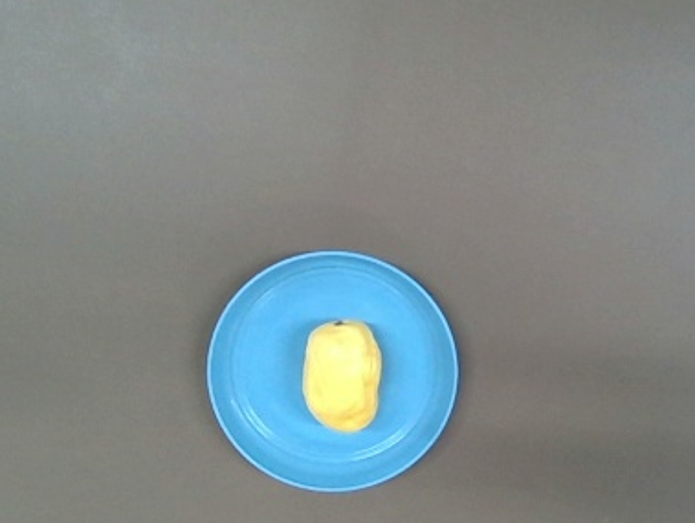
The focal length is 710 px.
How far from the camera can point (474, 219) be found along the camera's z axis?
1.860 feet

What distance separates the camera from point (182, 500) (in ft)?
1.99

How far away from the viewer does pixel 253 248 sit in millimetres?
578

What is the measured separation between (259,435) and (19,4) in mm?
378

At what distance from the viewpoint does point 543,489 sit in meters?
0.59

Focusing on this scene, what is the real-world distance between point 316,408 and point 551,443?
0.20m

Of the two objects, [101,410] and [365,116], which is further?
[101,410]

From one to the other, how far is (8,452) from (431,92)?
0.46 m

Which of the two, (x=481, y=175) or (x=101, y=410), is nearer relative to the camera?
(x=481, y=175)

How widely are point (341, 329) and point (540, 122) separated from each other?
22.5 centimetres

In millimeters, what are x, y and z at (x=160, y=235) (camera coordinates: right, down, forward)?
(-147, -20, 580)

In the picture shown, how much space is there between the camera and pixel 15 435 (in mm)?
606

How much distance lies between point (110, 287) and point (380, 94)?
0.866 ft

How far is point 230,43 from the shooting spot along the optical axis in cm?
55.9

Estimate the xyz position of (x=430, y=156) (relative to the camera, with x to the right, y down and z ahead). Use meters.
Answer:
(0.066, -0.082, 0.563)

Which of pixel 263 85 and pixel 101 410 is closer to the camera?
pixel 263 85

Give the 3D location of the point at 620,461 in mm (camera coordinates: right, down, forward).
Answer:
(236, 173, 586)

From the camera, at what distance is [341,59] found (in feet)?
1.83

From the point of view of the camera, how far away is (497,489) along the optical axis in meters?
0.59

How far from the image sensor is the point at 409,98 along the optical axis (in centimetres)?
55.8

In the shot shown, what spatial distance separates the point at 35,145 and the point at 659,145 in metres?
0.49
